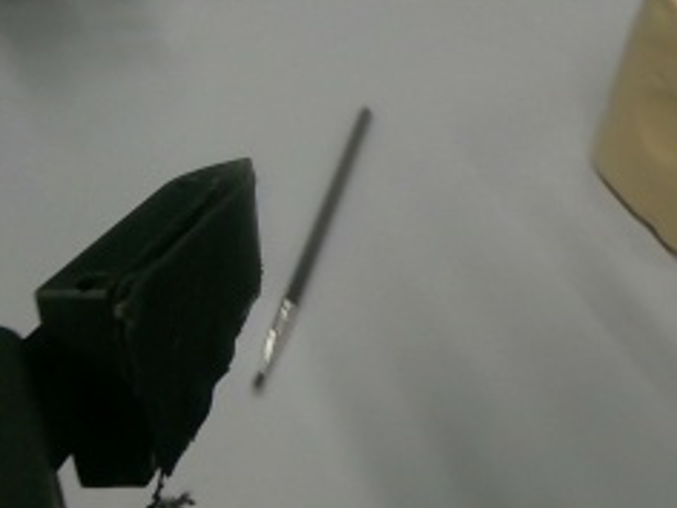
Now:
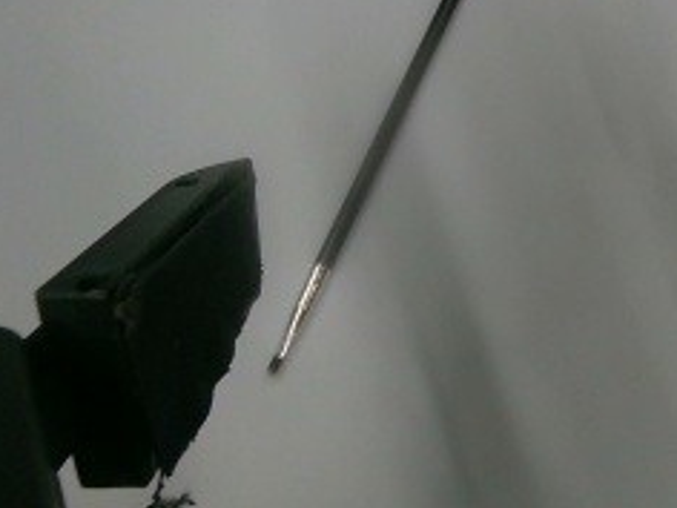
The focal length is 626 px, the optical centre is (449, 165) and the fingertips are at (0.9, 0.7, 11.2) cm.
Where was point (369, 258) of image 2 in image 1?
[328, 300]
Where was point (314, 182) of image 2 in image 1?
[275, 240]
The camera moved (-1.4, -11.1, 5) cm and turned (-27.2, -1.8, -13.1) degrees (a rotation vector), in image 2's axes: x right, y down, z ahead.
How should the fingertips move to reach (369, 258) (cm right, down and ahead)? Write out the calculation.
Match in image 1: (328, 300)
Lens distortion: small
Corrected for the turn = (328, 300) rotated by (27.2, 1.8, 13.1) degrees = (353, -30)
Parallax in y = -30 − 258 = -288 px
Pixels from centre = -30 − 165 = -195 px
Depth = (focal length × move down − pixels from centre × move ahead) / parallax = (626 × (-11.1) − (-195) × 5) / (-288) = (-6948.6 − (-975)) / (-288) = -5973.6 / (-288) = 20.7 cm
Right of the camera = (x − centre x) × depth / focal length = (369 − 449) × 20.7 / 626 = -2.6 cm
Down from the camera = (y − centre y) × depth / focal length = (258 − 165) × 20.7 / 626 = 3.1 cm
Offset = (right, down, depth) − fingertips = (-2.6, 3.1, 20.7) − (0.9, 0.7, 11.2) = (-3.5, 2.4, 9.5) cm
Would closing now pinch that exact spot? no
